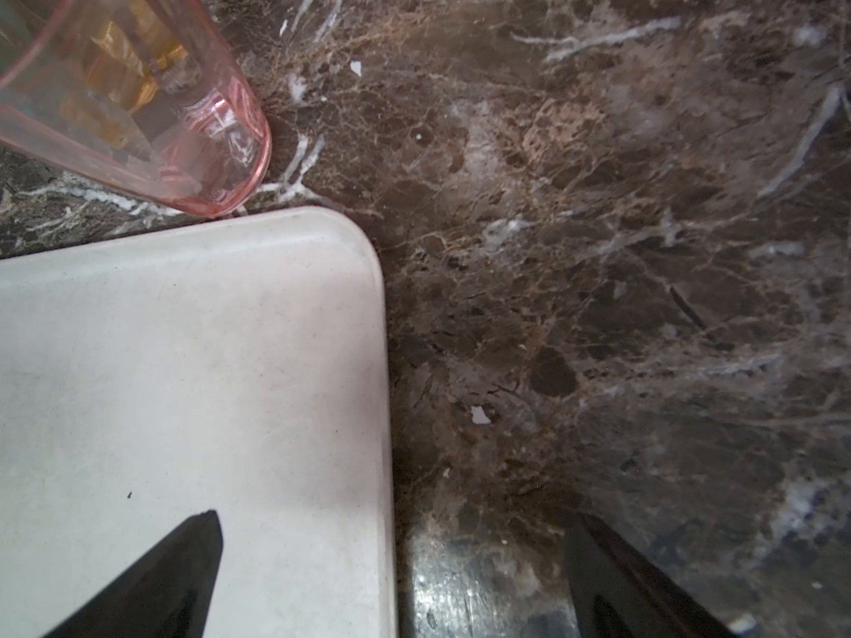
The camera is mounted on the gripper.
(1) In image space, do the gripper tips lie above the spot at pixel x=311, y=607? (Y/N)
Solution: Y.
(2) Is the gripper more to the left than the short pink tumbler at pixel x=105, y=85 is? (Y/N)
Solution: N
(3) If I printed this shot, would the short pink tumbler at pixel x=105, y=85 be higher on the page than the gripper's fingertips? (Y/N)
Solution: Y.
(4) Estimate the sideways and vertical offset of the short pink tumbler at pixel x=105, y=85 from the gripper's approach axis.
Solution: It's 8.1 centimeters to the left and 10.0 centimeters up.
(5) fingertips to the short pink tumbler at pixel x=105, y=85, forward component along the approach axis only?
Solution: 5.5 centimeters from the fingertips.
